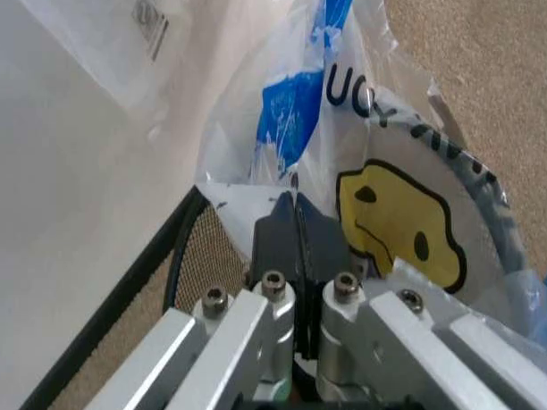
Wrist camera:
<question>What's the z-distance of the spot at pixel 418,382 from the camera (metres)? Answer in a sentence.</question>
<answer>It's roughly 0.064m from the lens.</answer>
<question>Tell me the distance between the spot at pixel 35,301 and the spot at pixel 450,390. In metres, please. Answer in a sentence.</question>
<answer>They're about 0.487m apart.</answer>
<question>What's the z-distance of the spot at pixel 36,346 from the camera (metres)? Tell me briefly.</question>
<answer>Maybe 0.418m.</answer>
